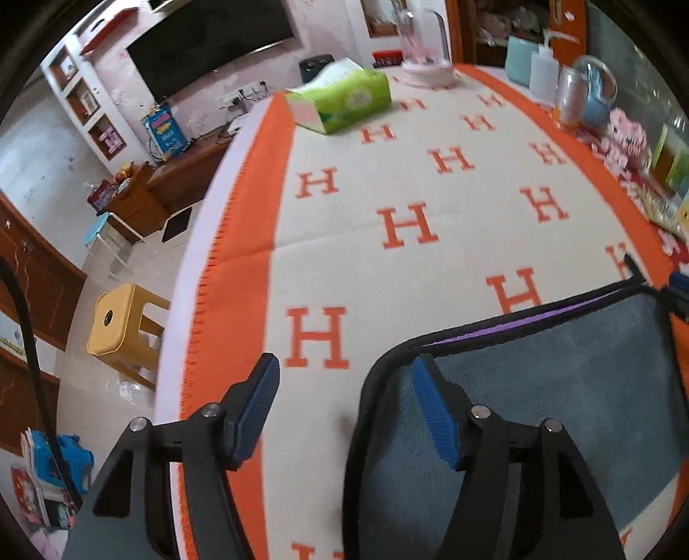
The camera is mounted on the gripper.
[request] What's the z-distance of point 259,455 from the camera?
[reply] 14.4 cm
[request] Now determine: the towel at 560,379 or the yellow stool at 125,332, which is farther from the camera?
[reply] the yellow stool
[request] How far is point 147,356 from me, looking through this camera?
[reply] 76.2 cm
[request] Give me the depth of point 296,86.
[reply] 140.9 cm
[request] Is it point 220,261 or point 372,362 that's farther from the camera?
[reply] point 220,261
